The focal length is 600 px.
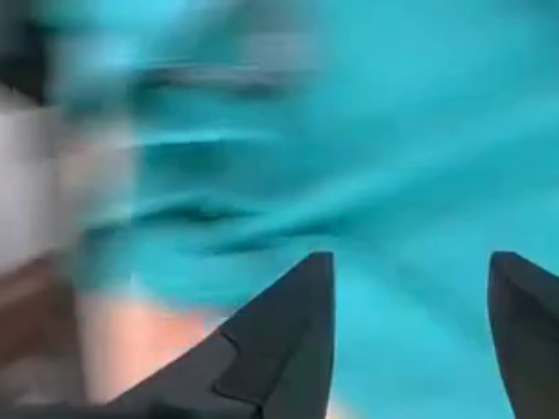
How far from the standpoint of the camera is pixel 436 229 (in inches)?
8.23

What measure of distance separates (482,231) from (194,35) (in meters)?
0.144

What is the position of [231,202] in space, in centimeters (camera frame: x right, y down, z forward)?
(-1.8, -0.3, 23.6)

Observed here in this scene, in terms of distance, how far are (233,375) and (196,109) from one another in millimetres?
198

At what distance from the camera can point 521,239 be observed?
0.651ft

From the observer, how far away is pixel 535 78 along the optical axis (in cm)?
20.7

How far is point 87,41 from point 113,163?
0.060 m

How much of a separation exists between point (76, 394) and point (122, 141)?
0.335 feet

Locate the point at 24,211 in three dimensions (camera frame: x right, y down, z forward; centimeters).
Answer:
(-10.8, 0.0, 27.5)

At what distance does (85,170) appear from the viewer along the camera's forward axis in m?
0.267

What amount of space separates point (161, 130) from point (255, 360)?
0.200 m

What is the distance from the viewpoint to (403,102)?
22.3 cm

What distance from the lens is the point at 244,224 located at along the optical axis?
0.233m

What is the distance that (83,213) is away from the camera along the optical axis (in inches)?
10.36

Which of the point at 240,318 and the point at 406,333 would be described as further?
the point at 406,333

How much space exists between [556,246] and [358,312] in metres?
0.072

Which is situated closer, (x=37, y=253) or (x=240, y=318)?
(x=240, y=318)

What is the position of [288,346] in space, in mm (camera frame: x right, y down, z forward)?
(1, 15, 69)

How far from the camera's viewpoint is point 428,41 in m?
0.224

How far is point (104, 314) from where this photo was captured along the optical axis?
0.250 m
